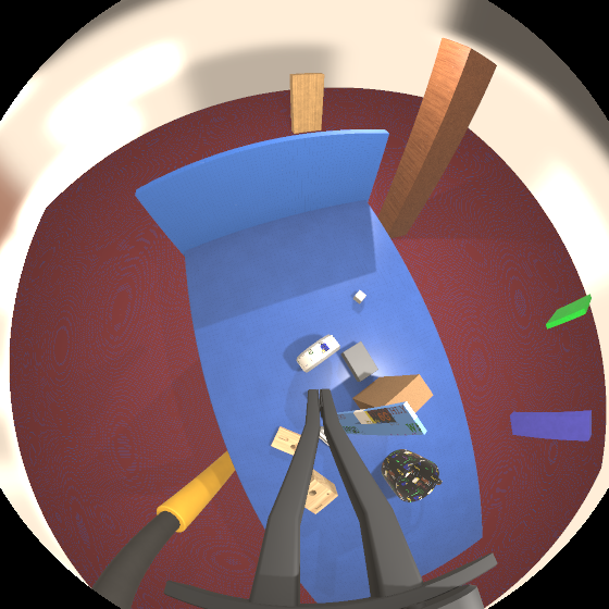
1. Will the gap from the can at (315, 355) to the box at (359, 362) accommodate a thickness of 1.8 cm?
No.
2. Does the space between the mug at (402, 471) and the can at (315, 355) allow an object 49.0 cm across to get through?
No.
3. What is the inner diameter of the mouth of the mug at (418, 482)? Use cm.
9.0 cm.
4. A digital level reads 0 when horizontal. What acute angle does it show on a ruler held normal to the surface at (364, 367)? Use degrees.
90 degrees.
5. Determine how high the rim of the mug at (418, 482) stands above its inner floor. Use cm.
9.8 cm.
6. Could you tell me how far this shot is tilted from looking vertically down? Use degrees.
19 degrees.
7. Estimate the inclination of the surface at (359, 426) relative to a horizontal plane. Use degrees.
71 degrees.
